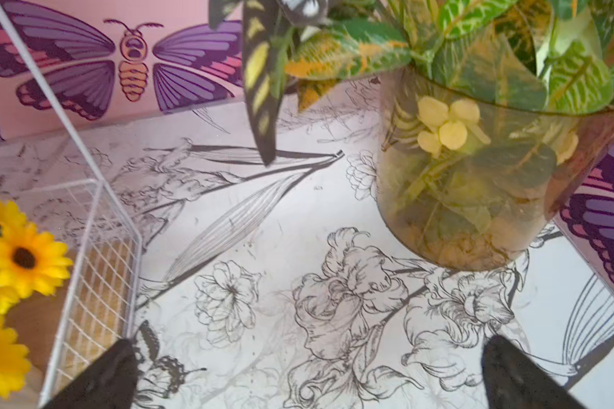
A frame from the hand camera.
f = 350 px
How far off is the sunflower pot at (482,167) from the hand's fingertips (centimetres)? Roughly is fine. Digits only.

17

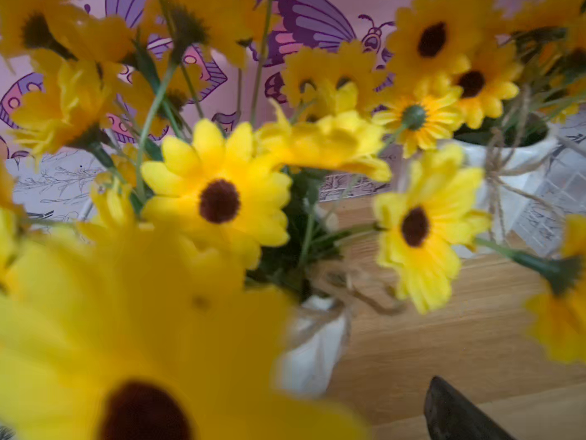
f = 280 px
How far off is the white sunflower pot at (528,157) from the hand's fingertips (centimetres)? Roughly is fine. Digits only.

17

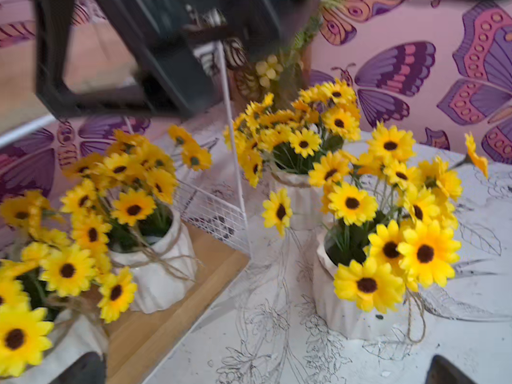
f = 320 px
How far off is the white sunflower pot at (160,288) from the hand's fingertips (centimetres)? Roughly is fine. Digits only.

26

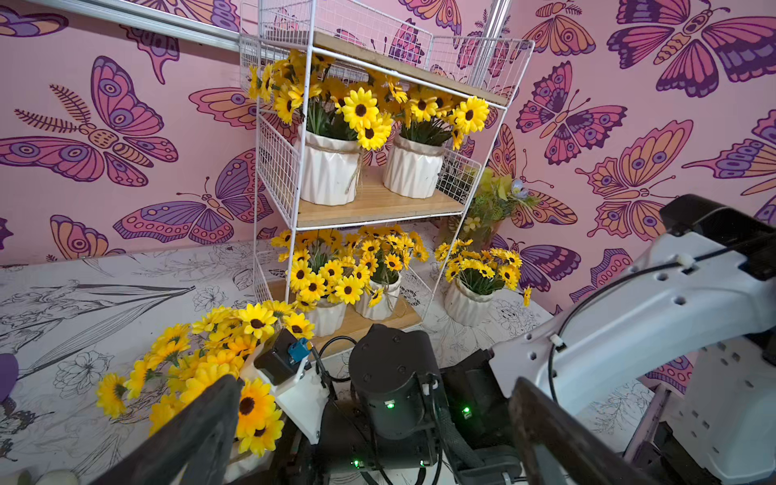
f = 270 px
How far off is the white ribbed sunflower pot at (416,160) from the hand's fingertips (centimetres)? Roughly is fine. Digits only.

37

